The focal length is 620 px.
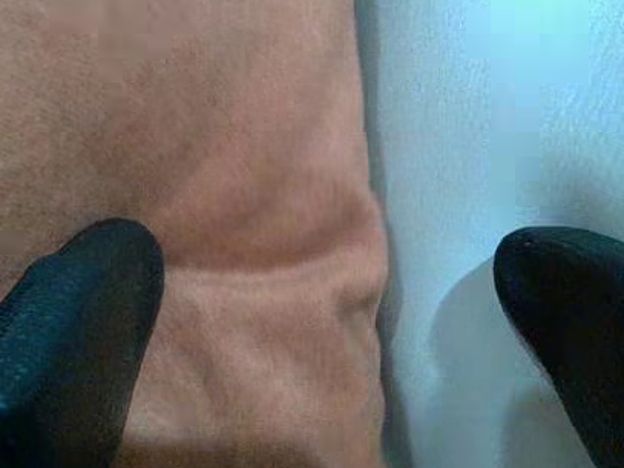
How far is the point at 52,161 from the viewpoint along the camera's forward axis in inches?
3.60

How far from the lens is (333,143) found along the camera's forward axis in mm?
125

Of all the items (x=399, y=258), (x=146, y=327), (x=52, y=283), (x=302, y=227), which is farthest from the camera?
(x=399, y=258)

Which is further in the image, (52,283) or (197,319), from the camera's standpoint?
(197,319)

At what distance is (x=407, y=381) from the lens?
135 mm

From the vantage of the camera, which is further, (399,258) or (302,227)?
(399,258)

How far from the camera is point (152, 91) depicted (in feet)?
0.34

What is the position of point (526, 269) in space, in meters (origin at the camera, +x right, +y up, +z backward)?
(0.035, -0.006, -0.103)

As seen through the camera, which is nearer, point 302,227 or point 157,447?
point 157,447

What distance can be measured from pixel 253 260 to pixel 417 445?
0.05 meters

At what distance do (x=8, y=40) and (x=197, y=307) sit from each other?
0.05 metres

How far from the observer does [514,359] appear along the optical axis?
0.385 feet

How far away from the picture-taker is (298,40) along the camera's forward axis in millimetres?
125

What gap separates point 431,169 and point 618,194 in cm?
4.4

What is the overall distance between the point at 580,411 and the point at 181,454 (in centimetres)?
6.0

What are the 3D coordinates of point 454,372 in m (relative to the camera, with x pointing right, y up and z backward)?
(0.028, -0.027, -0.126)

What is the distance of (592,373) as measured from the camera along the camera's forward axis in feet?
0.27

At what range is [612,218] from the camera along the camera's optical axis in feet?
0.32

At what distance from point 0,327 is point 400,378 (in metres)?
0.09

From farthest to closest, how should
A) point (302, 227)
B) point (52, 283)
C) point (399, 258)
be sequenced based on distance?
point (399, 258)
point (302, 227)
point (52, 283)

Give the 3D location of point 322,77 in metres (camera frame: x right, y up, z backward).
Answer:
(0.002, 0.032, -0.128)

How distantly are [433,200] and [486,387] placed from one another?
3.9cm

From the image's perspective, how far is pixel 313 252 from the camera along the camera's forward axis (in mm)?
121
